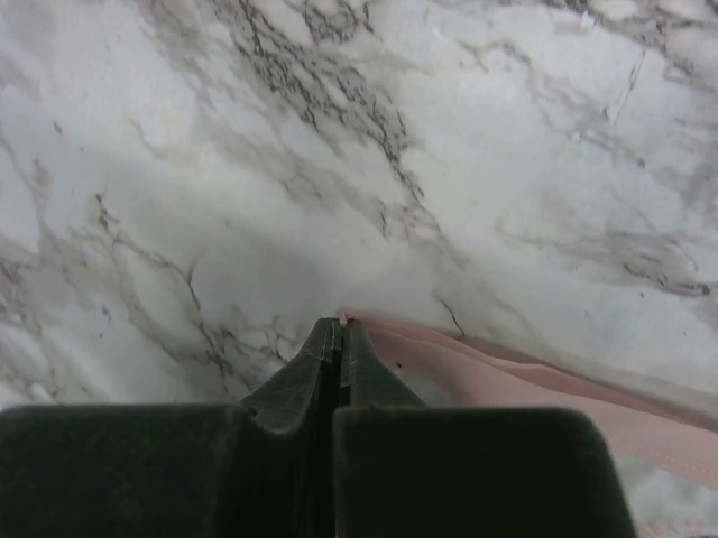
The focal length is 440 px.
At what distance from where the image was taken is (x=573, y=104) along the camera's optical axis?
0.115 m

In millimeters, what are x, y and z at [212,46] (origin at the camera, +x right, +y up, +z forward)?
(-50, 76, 146)

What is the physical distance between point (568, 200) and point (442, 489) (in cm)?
11.1

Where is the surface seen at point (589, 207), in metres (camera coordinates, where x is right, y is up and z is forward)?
(0.062, 0.018, 0.120)

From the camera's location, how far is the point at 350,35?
0.130 metres

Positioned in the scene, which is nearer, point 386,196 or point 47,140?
point 386,196

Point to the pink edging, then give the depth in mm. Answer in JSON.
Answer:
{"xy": [527, 387], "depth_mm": 138}

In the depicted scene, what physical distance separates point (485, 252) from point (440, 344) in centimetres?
3.4

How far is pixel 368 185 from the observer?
5.54 inches

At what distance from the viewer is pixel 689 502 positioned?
0.130 meters

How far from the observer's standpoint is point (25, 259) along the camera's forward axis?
214mm

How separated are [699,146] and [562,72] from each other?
3.8 cm

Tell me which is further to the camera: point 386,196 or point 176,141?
point 176,141

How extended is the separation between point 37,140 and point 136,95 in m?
0.062

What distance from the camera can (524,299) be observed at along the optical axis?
13.3 cm

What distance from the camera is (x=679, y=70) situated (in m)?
0.105

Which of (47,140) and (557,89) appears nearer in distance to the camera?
(557,89)

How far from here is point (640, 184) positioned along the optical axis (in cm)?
11.4
